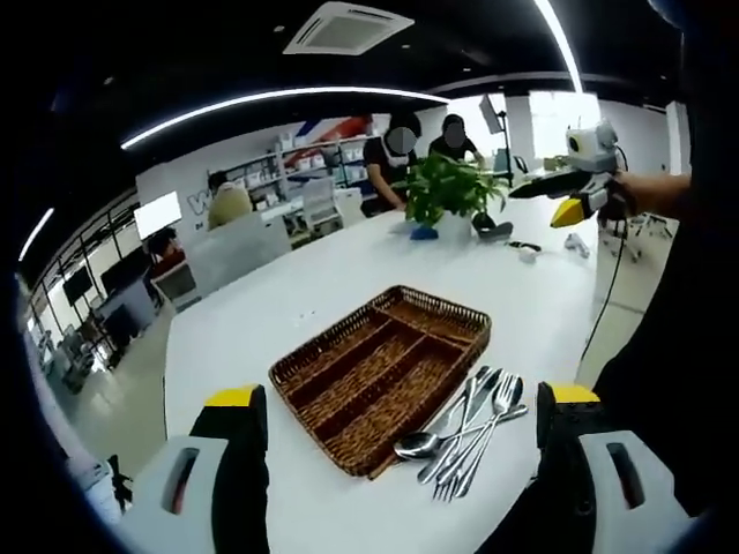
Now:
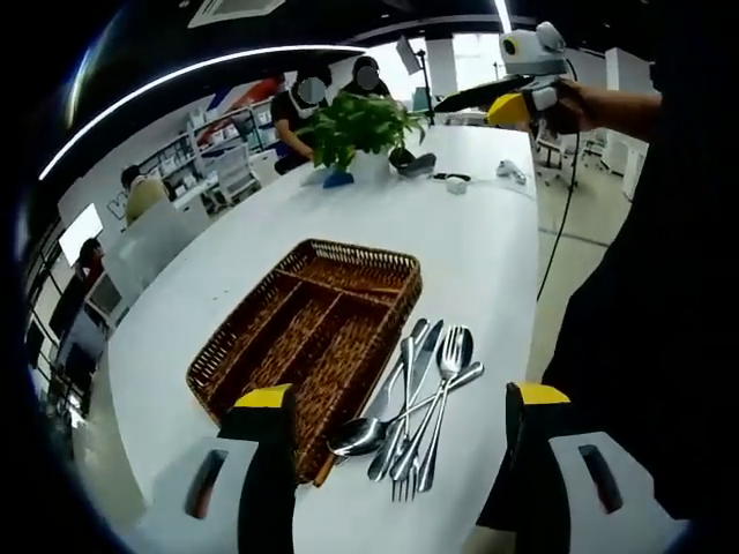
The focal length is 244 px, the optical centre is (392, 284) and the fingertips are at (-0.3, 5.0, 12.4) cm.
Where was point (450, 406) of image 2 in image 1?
[495, 434]
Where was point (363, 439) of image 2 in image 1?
[423, 447]
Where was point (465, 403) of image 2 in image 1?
[508, 434]
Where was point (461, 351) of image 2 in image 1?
[512, 394]
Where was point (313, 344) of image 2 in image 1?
[395, 370]
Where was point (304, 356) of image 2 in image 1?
[385, 378]
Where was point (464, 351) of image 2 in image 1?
[515, 394]
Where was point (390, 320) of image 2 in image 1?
[462, 362]
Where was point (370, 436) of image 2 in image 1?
[428, 447]
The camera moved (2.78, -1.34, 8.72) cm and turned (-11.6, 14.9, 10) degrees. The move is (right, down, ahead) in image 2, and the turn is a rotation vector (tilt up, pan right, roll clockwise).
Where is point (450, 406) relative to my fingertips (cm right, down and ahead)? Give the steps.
Same point in image 1: (495, 434)
Lens distortion: too large to triangulate
Depth ≈ 24.9 cm
Right of the camera ≈ 6.6 cm
Down from the camera ≈ 14.0 cm
From the fingertips = (right, down, depth) - fingertips = (6.6, 14.0, 24.9) - (-0.3, 5.0, 12.4) = (6.9, 9.0, 12.5) cm
Between the fingers? no
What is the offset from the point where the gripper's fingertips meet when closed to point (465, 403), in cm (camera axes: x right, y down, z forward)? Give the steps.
Same point in image 1: (508, 434)
Lens distortion: too large to triangulate
Depth ≈ 24.8 cm
Right of the camera ≈ 8.4 cm
Down from the camera ≈ 13.7 cm
From the fingertips = (right, down, depth) - fingertips = (8.4, 13.7, 24.8) - (-0.3, 5.0, 12.4) = (8.7, 8.7, 12.4) cm
Between the fingers? no
